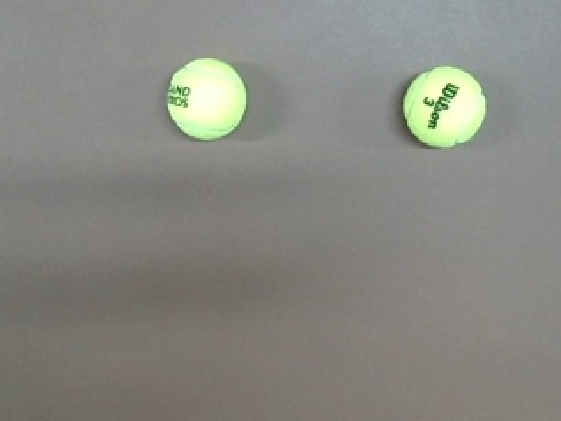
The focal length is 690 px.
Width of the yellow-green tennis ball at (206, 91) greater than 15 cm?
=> nope
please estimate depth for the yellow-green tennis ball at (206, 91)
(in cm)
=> The yellow-green tennis ball at (206, 91) sits about 55.9 cm away.
